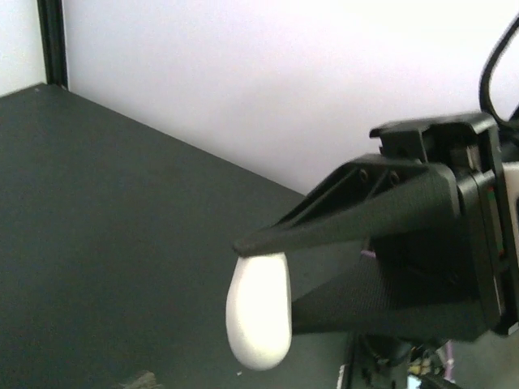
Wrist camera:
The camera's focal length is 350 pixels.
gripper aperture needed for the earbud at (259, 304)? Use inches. Maybe 1.0 inches.
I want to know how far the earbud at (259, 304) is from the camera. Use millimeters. The camera is 136 millimeters from the earbud at (259, 304).
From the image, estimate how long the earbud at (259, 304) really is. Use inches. Maybe 1.8 inches.
